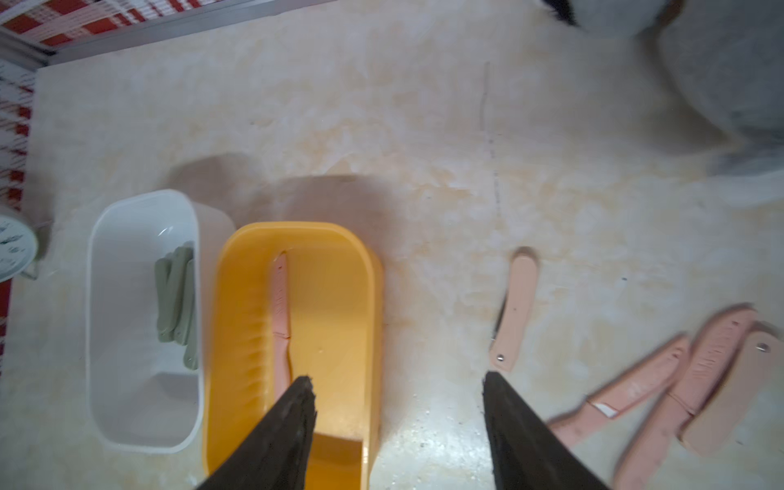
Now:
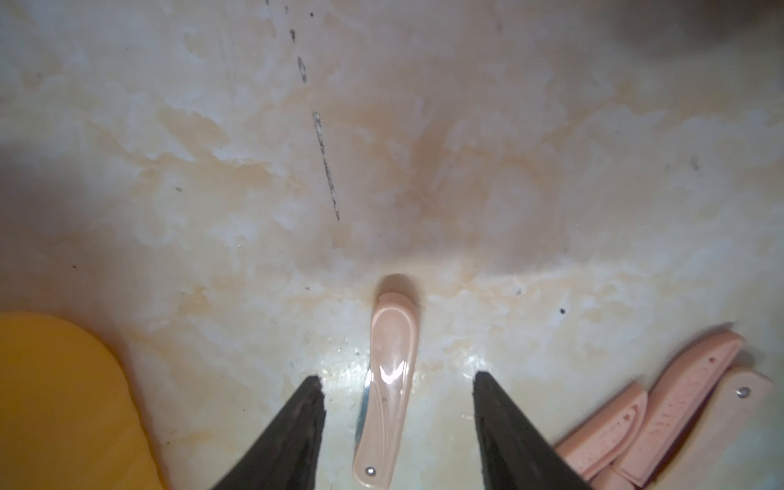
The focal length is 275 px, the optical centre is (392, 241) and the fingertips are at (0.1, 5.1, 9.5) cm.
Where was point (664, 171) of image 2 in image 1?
[682, 206]
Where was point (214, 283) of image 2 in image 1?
[433, 241]
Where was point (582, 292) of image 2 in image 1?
[636, 269]
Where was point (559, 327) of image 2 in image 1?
[623, 289]
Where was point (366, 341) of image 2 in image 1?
[504, 280]
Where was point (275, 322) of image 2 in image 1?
[458, 264]
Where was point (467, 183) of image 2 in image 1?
[566, 204]
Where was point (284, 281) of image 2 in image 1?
[467, 243]
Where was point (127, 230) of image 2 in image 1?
[401, 213]
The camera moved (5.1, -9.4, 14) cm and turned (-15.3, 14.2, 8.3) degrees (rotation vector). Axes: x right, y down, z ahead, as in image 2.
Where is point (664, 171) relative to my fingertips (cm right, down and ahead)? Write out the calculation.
Match in image 1: (682, 206)
Lens distortion: small
With the camera's turn undone = (682, 206) rotated by (15.3, -14.2, -8.3) degrees = (571, 108)
Parallax in x = 571 - 664 = -93 px
Pixels from centre = 571 - 392 = 179 px
Depth = (focal length * move right - pixels from centre * move ahead) / parallax = (275 * 5.1 - 179 * 14) / (-93) = (1402.5 - 2506) / (-93) = -1103.5 / (-93) = 11.9 cm
Right of the camera ~ 11.8 cm
Down from the camera ~ -2.8 cm
From the fingertips = (right, down, depth) - fingertips = (11.8, -2.8, 11.9) - (0.1, 5.1, 9.5) = (11.7, -7.9, 2.4) cm
Between the fingers? no
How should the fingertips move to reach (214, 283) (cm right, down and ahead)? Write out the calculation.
Match in image 1: (433, 241)
Lens distortion: small
With the camera's turn undone = (433, 241) rotated by (15.3, -14.2, -8.3) degrees = (359, 165)
Parallax in x = 359 - 214 = 145 px
Pixels from centre = 359 - 392 = -33 px
Depth = (focal length * move right - pixels from centre * move ahead) / parallax = (275 * 5.1 - (-33) * 14) / 145 = (1402.5 - (-462)) / 145 = 1864.5 / 145 = 12.9 cm
Right of the camera ~ -8.4 cm
Down from the camera ~ 1.8 cm
From the fingertips = (right, down, depth) - fingertips = (-8.4, 1.8, 12.9) - (0.1, 5.1, 9.5) = (-8.5, -3.3, 3.4) cm
Between the fingers? no
